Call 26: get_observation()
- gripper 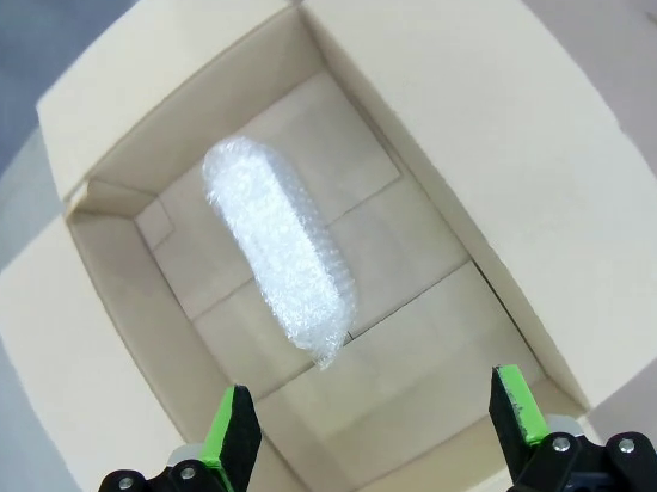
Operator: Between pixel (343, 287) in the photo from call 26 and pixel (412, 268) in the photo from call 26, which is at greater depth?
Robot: pixel (412, 268) in the photo from call 26
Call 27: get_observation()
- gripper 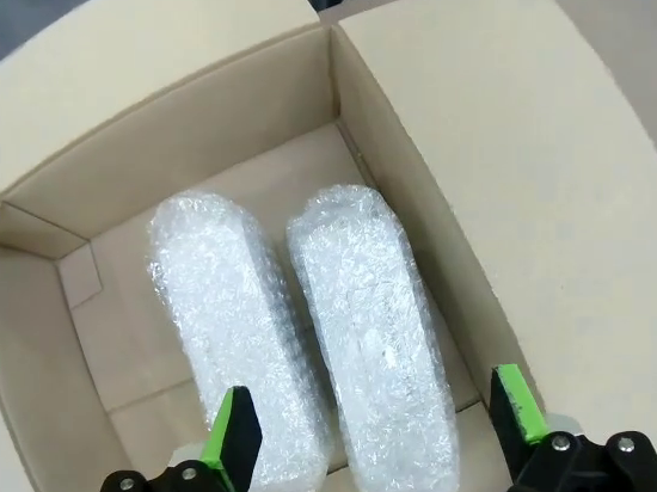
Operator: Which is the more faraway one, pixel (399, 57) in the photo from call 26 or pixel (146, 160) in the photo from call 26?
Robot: pixel (146, 160) in the photo from call 26
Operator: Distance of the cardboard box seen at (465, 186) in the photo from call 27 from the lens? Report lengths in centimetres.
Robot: 17.8 centimetres
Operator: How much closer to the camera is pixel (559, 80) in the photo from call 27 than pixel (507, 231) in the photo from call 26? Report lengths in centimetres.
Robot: 6.0 centimetres
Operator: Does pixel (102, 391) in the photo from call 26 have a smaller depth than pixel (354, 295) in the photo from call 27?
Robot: nope
